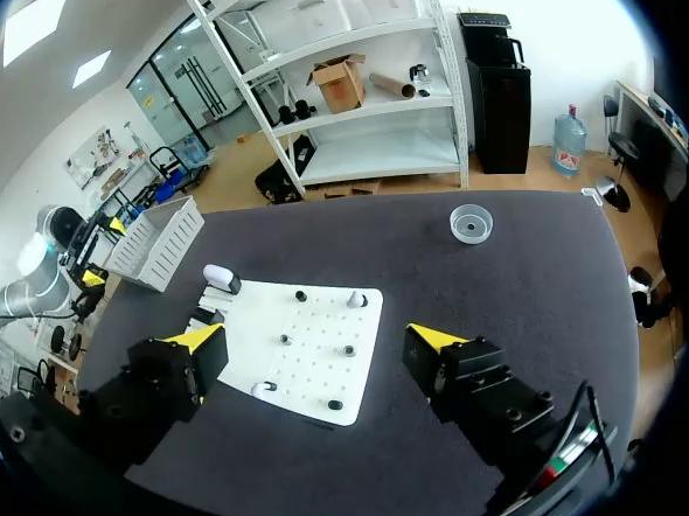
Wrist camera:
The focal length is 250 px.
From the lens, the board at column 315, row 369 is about 0.25 meters away.
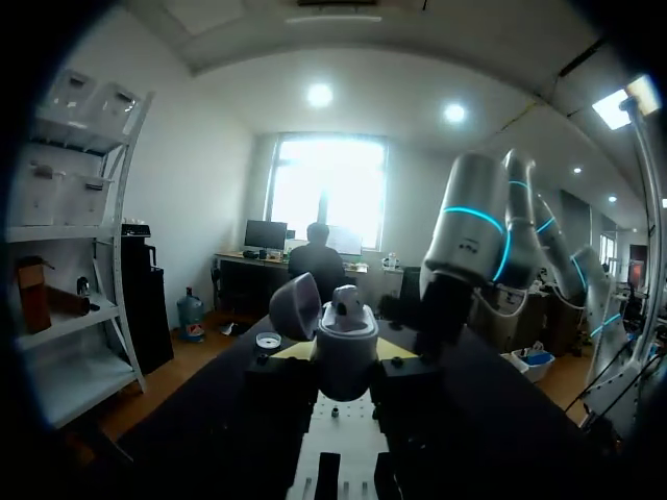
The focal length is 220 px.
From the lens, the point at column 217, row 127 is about 1.88 meters away.
